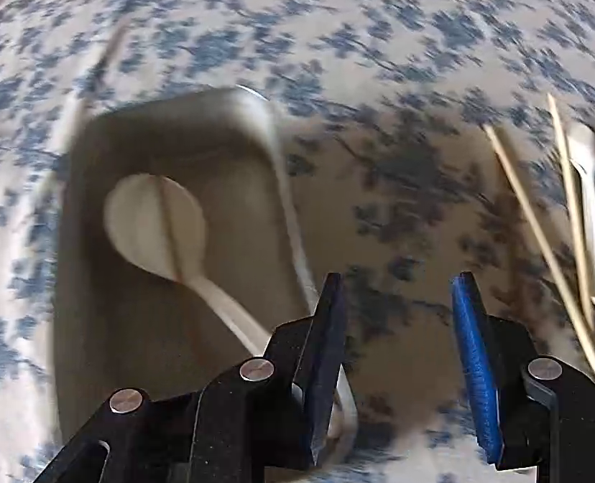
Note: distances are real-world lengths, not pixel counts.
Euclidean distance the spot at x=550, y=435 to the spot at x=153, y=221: 21.2cm
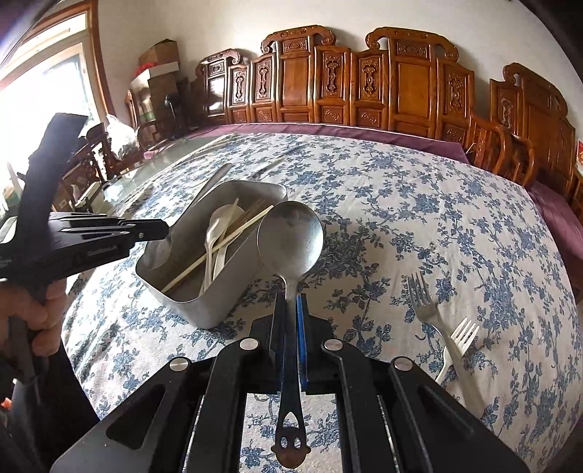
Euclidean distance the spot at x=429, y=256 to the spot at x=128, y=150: 204.0cm
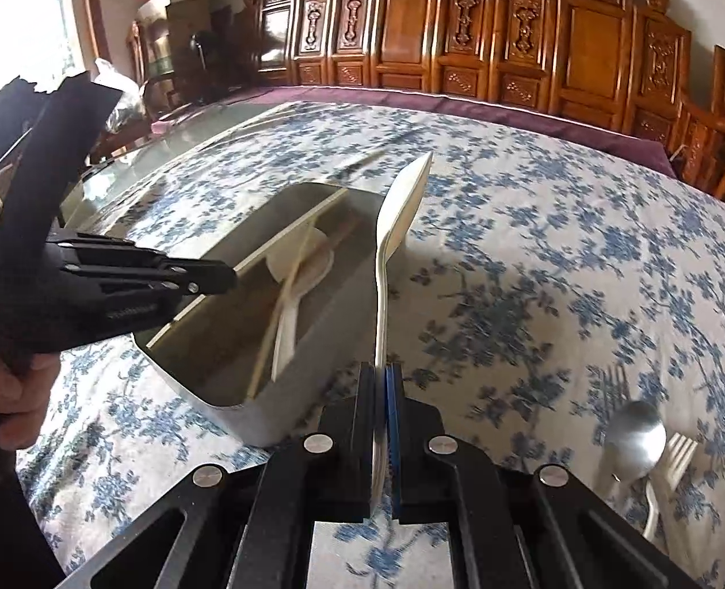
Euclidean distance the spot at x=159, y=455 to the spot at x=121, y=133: 180.8cm
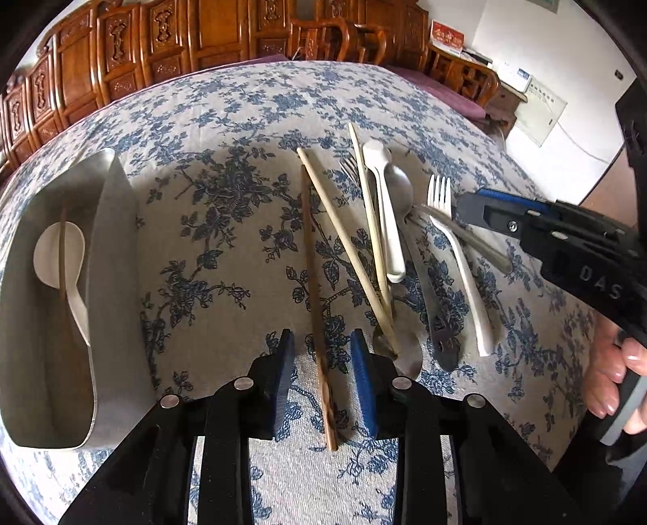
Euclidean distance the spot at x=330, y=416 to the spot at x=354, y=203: 14.9cm
